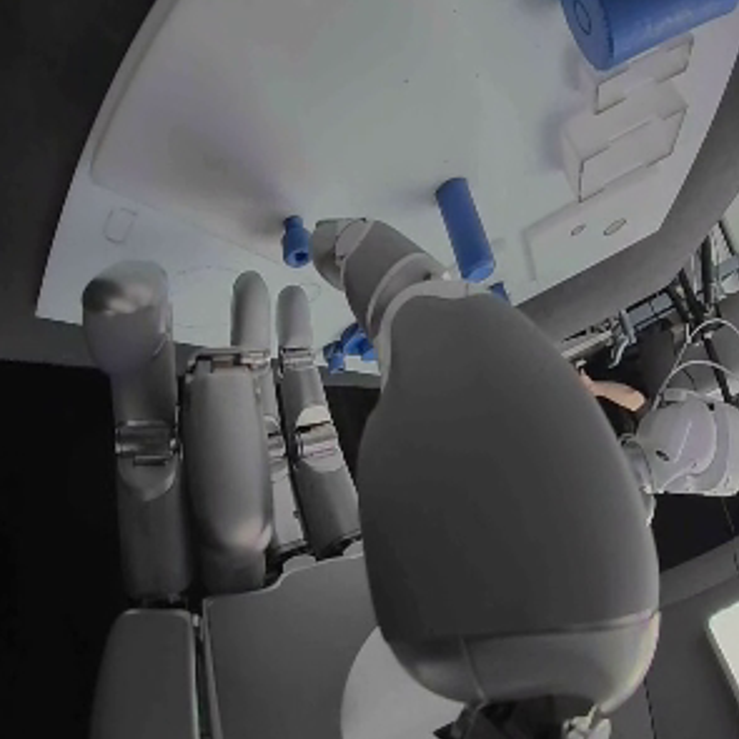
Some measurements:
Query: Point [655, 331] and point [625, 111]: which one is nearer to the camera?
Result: Point [625, 111] is in front.
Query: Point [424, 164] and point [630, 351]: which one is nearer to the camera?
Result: Point [424, 164] is in front.
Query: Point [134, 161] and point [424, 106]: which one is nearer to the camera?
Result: Point [134, 161] is in front.
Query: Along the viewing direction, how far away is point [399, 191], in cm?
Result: Maybe 15.1 cm.
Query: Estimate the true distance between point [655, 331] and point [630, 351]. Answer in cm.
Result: It comes to 17.3 cm.
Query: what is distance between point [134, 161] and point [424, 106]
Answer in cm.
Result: The distance is about 10.6 cm.
